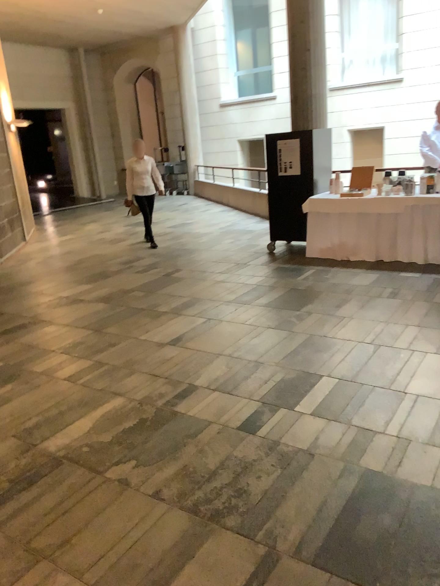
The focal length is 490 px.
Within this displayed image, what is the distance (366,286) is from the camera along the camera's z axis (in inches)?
189

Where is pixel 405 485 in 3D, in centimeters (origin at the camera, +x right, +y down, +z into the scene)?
(78, 82, 207)

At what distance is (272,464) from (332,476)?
0.28 metres

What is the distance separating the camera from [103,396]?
3068 millimetres

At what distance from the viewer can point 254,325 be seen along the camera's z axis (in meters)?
4.03

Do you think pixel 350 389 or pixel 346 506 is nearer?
pixel 346 506

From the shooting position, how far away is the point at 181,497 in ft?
6.93

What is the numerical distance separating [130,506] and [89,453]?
497mm

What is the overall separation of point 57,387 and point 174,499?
1.47 metres

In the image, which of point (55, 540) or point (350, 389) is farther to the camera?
point (350, 389)

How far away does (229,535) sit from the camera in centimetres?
188

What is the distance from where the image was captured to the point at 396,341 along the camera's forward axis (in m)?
3.50

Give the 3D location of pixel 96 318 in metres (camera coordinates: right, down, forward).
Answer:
(-1.16, 0.25, 4.55)

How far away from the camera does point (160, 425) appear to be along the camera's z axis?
2.68 meters

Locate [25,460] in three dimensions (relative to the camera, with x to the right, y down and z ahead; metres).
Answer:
(-1.00, 0.86, 2.49)

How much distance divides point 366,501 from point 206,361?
164cm

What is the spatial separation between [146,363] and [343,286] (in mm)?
2297

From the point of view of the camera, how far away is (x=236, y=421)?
2668 millimetres

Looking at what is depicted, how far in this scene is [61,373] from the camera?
346 centimetres

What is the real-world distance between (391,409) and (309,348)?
95cm
